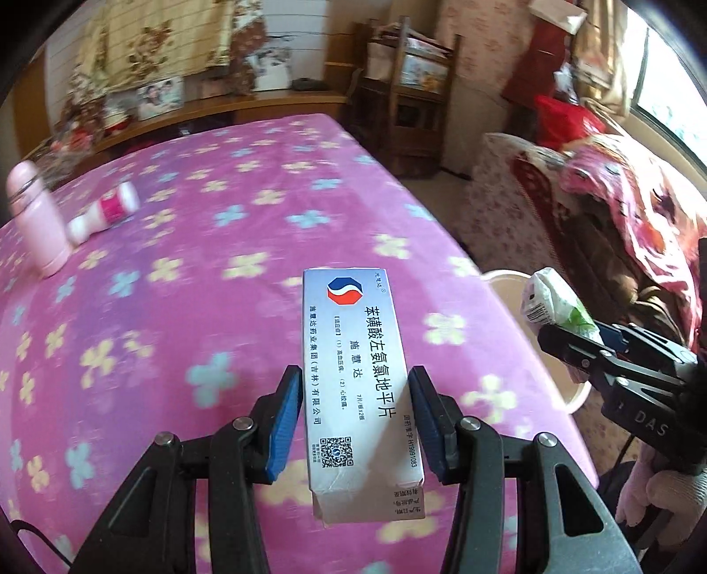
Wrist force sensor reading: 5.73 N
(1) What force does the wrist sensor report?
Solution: The wrist sensor reports a force of 5.73 N.
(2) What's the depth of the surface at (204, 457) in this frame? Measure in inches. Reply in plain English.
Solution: It's about 2.5 inches away.
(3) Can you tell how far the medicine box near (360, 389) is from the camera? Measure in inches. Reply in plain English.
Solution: Approximately 4.0 inches.
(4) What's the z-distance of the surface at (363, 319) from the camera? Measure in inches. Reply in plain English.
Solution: Its depth is about 4.8 inches.
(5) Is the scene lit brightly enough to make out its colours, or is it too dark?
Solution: Bright enough
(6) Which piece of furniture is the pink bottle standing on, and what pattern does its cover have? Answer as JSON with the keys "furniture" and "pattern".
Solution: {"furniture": "table", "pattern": "flowers"}
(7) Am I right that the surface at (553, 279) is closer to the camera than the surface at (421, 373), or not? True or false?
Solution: False.
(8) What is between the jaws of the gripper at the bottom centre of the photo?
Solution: A white box with Chinese text
